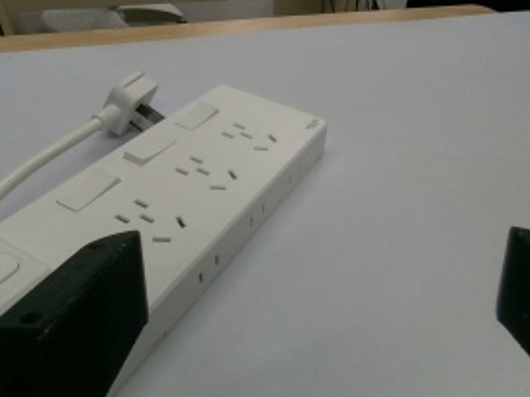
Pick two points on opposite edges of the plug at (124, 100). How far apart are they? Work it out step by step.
Real size ≈ 1.9 cm
Edges: (112, 89), (136, 111)
Size in the image = √((136 - 112)² + (111 - 89)²) = 33 px
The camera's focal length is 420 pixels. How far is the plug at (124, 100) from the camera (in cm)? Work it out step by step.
Distance = focal length · real size / size in the image = 420 · 1.9 / 33 = 24.2 cm
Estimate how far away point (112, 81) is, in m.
0.340
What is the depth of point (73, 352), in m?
0.069
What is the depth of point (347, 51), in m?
0.431
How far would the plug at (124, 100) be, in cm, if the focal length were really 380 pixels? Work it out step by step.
Distance = focal length · real size / size in the image = 380 · 1.9 / 33 = 21.9 cm
